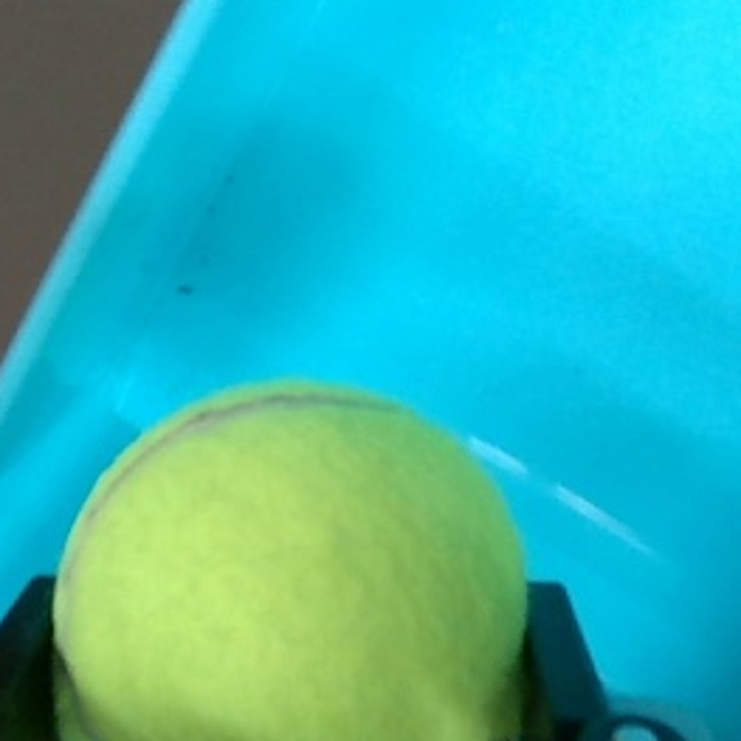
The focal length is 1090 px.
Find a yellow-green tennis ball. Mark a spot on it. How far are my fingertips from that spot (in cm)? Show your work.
Where the fingertips would meet: at (304, 632), depth: about 16.4 cm
Yellow-green tennis ball: at (291, 584), depth: about 12.8 cm
Ahead = object depth - fingertip depth = 12.8 - 16.4 = -3.6 cm
Right of the fingertips: about 0.1 cm
Down from the fingertips: about -1.9 cm
Straight-line distance = sqrt(ahead^2 + right^2 + down^2) = sqrt((-3.6)^2 + 0.1^2 + (-1.9)^2) = 4.1 cm
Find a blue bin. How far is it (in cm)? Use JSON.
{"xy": [711, 74], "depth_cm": 21.0}
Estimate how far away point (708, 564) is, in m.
0.246
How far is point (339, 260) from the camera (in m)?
0.235
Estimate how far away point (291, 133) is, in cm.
23.0
